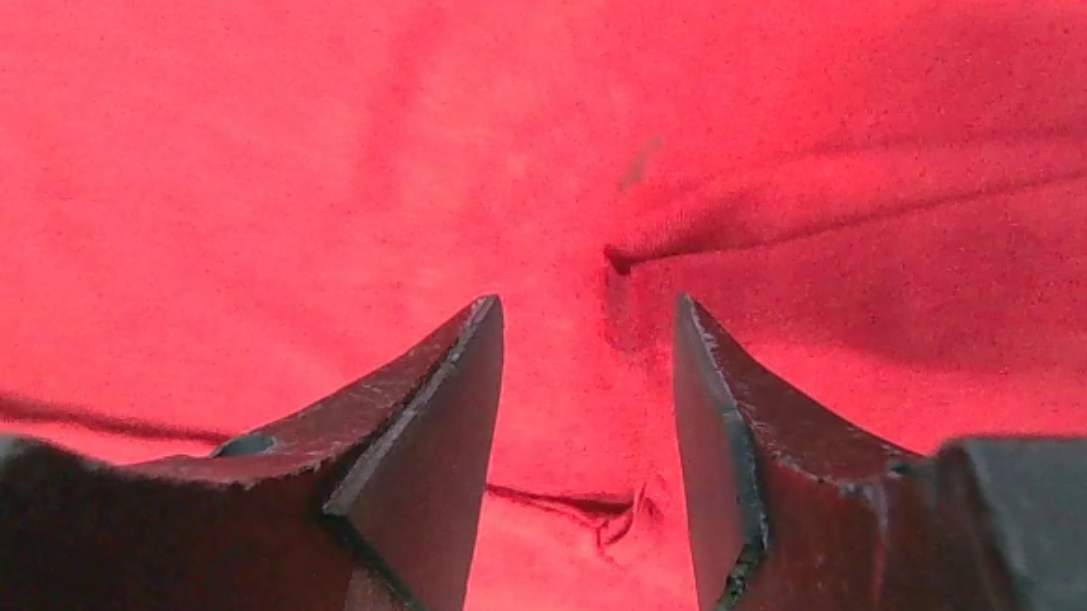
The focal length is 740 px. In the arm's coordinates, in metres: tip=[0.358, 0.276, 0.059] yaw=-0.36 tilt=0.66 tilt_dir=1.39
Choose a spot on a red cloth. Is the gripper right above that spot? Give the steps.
Red cloth: pixel (826, 60)
Going straight down, the gripper lands at: (617, 259)
Gap right in the picture ≈ 0.051 m
Gap up in the picture ≈ 0.050 m
Picture right, in the arm's axes = (cos(yaw), sin(yaw)) = (cos(-0.36), sin(-0.36)) = (0.936, -0.352)
Picture up, in the arm's axes = (-sin(yaw), cos(yaw)) = (0.352, 0.936)
Move = gap right × picture right + gap up × picture up = 0.051 × (0.936, -0.352) + 0.050 × (0.352, 0.936) = (0.065, 0.029) m
Goal = tip + move = (0.358, 0.276) + (0.065, 0.029) = (0.423, 0.305) m
Distance to move = √(0.065² + 0.029²) = 0.071 m
Lined up (within 0.02 m)? 0.071 ≥ 0.02, so no
